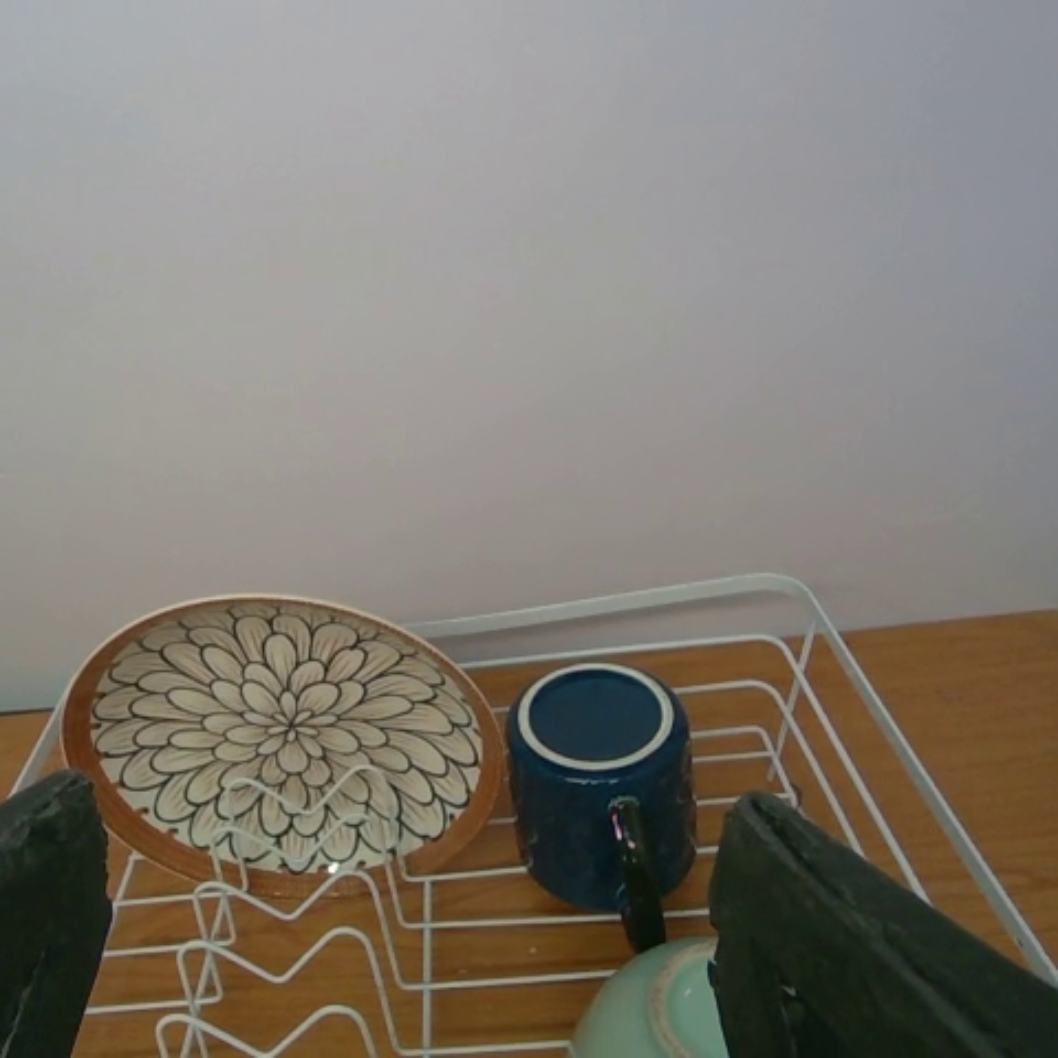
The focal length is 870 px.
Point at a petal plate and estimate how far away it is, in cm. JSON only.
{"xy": [285, 728], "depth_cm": 42.5}
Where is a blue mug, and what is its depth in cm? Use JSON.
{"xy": [594, 770], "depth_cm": 37.2}
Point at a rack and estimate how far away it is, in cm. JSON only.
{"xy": [759, 596], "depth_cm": 57.4}
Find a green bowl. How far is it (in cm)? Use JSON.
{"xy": [653, 1012], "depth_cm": 29.9}
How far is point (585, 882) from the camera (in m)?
0.399
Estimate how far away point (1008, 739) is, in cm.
47.8
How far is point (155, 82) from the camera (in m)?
0.439
